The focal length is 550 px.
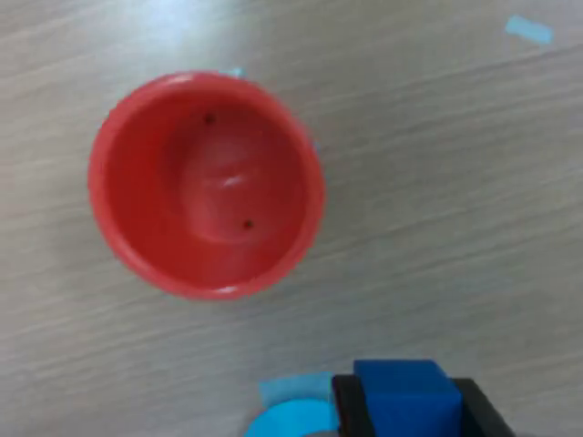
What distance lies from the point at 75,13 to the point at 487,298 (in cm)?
26.5

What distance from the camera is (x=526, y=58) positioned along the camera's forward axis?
0.925ft

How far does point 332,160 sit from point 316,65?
5.0 centimetres

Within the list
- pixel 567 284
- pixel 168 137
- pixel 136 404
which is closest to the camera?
pixel 168 137

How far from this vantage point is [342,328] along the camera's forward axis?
1.035 feet

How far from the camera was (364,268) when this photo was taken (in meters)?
0.308

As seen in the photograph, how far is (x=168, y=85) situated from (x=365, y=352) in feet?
0.610

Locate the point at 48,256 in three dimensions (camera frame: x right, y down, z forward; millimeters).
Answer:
(-135, 20, 313)

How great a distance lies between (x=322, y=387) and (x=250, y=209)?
11.3 cm

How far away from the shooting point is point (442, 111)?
28.9 centimetres

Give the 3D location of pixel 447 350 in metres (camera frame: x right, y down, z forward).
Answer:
(0.088, 0.073, 0.315)

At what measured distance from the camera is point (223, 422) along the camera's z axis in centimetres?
33.0

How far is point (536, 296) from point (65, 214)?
26.2cm

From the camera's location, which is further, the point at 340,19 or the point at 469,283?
the point at 469,283

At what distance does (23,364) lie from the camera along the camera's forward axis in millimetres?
327

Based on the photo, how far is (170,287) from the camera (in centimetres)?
23.4

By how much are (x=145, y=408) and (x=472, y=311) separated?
196 millimetres

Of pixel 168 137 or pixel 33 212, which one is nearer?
pixel 168 137

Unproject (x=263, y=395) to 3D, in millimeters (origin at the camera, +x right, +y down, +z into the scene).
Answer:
(-16, 102, 326)

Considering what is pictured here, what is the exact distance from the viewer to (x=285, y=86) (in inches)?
11.40

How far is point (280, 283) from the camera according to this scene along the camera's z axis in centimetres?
31.1

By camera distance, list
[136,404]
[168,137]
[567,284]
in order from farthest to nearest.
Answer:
[136,404] > [567,284] > [168,137]
